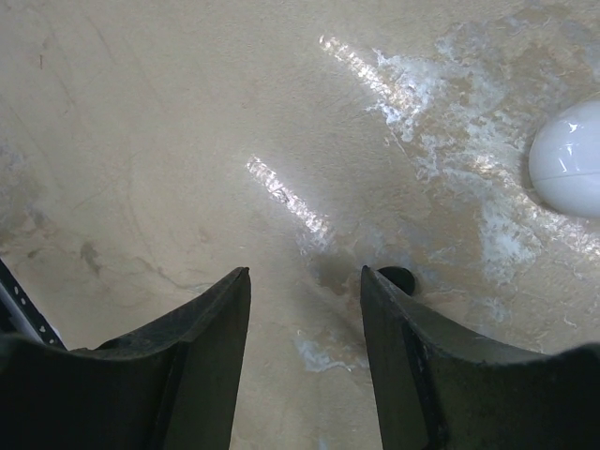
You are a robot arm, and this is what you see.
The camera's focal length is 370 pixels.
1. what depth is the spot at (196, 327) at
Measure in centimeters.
~8.4 centimeters
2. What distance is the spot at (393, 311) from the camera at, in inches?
~3.8 inches
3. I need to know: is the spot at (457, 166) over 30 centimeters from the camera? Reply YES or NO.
NO
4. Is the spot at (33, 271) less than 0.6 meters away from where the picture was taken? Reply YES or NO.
YES
